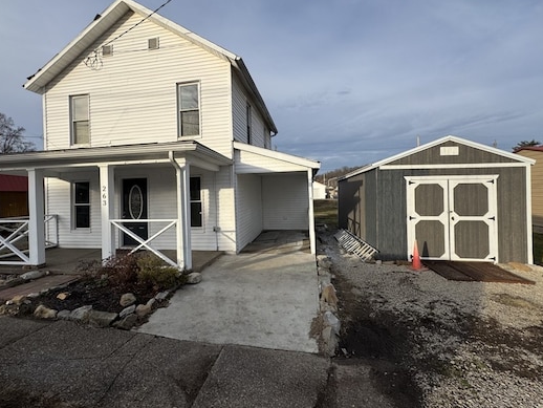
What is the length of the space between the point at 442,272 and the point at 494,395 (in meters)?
4.58

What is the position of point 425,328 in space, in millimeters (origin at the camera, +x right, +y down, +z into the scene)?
(2125, 1724, 4287)

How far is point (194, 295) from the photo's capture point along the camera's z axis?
5305 mm

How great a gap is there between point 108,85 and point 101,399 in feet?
28.9

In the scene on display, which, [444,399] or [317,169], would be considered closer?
[444,399]

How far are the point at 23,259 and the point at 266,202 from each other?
9296 mm

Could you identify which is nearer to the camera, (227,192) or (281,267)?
(281,267)

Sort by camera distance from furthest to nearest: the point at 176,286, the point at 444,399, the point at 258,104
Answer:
1. the point at 258,104
2. the point at 176,286
3. the point at 444,399

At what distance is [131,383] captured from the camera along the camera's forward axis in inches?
115

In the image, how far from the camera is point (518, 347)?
380 cm

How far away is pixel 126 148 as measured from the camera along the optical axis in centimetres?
597

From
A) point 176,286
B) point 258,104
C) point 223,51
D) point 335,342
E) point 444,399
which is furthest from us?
point 258,104

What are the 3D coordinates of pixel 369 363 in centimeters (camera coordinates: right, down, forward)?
(107, 174, 338)

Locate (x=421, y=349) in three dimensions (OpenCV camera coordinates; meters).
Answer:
(1.80, 1.75, 3.72)

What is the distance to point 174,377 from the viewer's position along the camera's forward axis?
3017 millimetres

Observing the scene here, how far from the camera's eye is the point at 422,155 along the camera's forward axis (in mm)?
8034

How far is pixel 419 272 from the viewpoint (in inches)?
283

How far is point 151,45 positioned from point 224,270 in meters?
6.93

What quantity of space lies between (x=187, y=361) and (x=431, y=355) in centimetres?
281

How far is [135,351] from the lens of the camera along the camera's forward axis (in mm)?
3477

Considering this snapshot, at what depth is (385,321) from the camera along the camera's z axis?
14.7 ft

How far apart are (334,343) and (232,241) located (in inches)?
211
